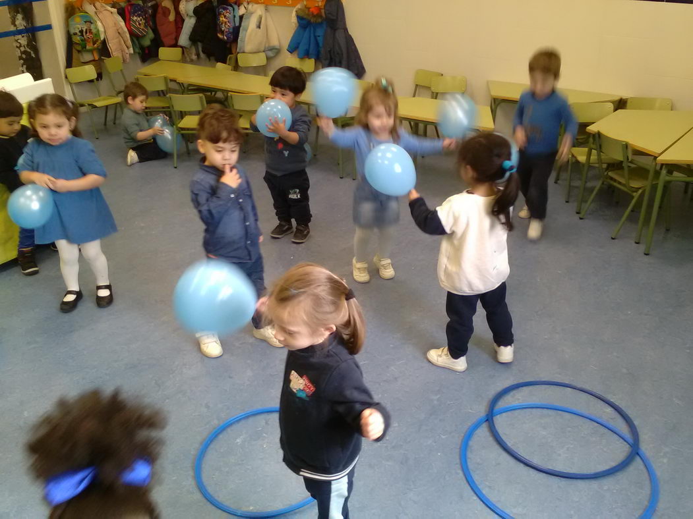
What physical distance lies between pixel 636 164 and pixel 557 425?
2.18m

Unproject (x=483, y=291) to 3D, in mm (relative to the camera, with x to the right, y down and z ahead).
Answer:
(580, 135, 2463)

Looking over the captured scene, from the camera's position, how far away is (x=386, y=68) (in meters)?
6.23

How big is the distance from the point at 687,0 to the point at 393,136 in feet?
10.3

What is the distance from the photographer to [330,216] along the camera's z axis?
173 inches

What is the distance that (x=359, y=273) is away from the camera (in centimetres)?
351

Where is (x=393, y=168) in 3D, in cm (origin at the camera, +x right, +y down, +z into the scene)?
(20, -39, 254)

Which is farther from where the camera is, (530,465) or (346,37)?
(346,37)

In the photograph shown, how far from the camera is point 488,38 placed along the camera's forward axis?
18.0 feet

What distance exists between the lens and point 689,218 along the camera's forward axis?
4250 mm

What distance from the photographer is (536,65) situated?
3604 millimetres

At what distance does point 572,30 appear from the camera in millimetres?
5039

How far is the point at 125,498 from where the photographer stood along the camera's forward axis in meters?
1.11

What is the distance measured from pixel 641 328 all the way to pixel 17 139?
365cm

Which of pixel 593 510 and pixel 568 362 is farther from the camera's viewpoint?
pixel 568 362

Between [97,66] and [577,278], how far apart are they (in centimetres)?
617

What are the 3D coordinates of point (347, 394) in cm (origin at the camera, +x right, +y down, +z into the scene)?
(0, 33, 143)

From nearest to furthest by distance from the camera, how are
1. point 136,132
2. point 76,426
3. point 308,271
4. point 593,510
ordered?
point 76,426
point 308,271
point 593,510
point 136,132

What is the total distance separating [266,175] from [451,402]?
2.07 metres

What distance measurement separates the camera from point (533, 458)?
2.31 metres

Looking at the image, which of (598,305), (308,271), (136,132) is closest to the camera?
(308,271)

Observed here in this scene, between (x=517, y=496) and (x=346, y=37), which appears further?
(x=346, y=37)

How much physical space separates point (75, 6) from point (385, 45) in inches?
145
